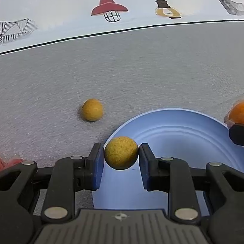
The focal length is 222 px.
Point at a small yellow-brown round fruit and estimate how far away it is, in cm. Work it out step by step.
Position in the image: (120, 152)
Opposite edges: (121, 136), (121, 170)
Apparent size = 170 - 136 = 34 px
Actual size: about 2.3 cm
Depth = focal length * actual size / apparent size = 222 * 2.3 / 34 = 15.0 cm
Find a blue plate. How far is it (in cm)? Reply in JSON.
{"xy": [189, 134], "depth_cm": 27.3}
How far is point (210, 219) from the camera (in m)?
0.06
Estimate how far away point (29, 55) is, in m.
0.34
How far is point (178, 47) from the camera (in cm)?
40.6
